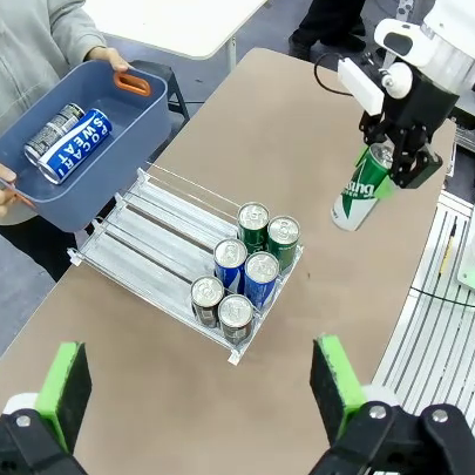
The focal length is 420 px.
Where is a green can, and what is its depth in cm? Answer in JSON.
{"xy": [284, 232], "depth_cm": 65.1}
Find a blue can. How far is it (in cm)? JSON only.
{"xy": [56, 164], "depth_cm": 64.0}
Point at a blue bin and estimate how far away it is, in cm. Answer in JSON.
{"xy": [133, 97], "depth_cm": 74.0}
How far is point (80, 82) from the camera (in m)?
0.718
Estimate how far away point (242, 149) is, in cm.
92.3
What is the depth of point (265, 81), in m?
1.040
